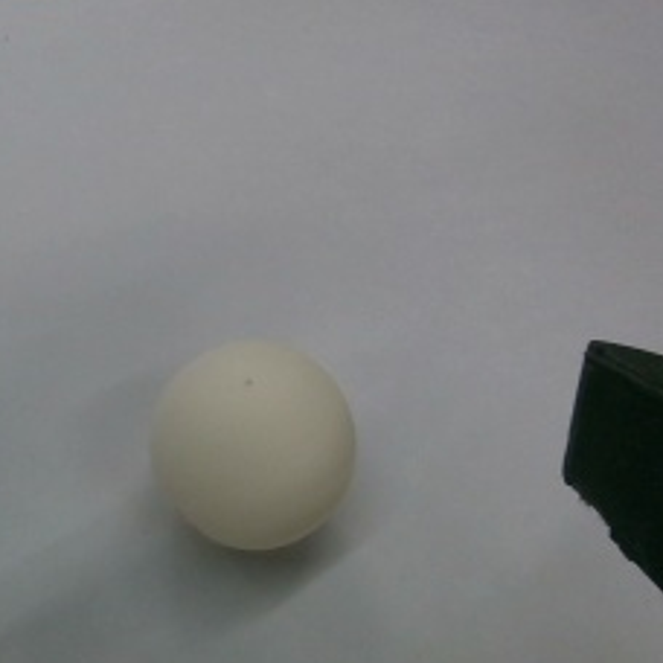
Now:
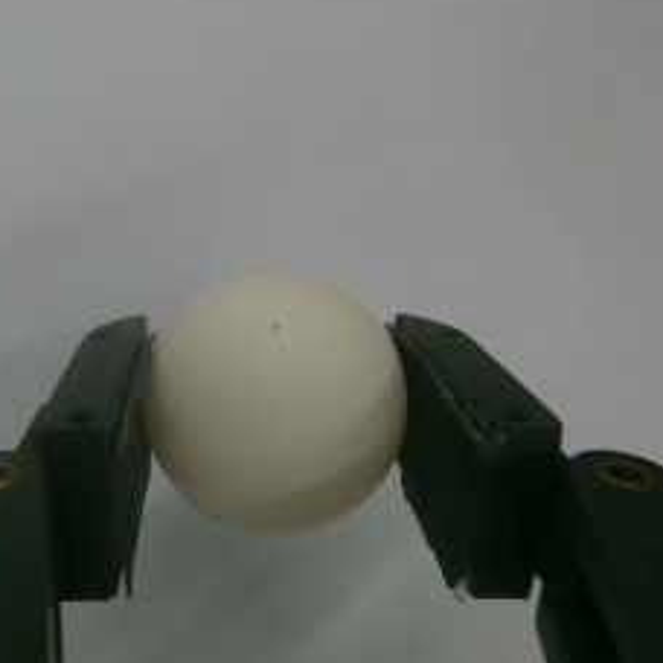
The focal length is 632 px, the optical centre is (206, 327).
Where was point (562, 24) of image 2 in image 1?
[578, 90]
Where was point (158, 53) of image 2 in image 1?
[162, 114]
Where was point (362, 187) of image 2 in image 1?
[364, 244]
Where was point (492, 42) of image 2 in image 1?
[505, 106]
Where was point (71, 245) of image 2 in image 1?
[54, 296]
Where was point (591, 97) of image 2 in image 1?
[611, 159]
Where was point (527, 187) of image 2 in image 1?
[542, 247]
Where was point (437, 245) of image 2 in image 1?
[444, 304]
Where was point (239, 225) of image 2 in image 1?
[232, 279]
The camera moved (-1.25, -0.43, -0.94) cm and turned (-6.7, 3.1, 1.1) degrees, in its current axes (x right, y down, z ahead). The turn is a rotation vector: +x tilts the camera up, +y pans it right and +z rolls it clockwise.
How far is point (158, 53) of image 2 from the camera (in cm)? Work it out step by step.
Same point in image 1: (162, 114)
Lens distortion: small
Corrected for the turn = (162, 114) rotated by (6.7, -3.1, -1.1) degrees = (119, 28)
Disparity in x = 119 - 158 = -39 px
Pixels from centre = 119 - 206 = -87 px
Depth = (focal length · move right - pixels from centre · move ahead) / disparity = (632 · (-1.25) - (-87) · (-0.94)) / (-39) = (-790 - 81.78) / (-39) = -871.78 / (-39) = 22.4 cm
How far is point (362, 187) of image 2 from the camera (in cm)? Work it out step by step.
Same point in image 1: (364, 244)
Lens distortion: small
Corrected for the turn = (364, 244) rotated by (6.7, -3.1, -1.1) degrees = (329, 166)
Disparity in x = 329 - 362 = -33 px
Pixels from centre = 329 - 206 = 123 px
Depth = (focal length · move right - pixels from centre · move ahead) / disparity = (632 · (-1.25) - 123 · (-0.94)) / (-33) = (-790 - (-115.62)) / (-33) = -674.38 / (-33) = 20.4 cm
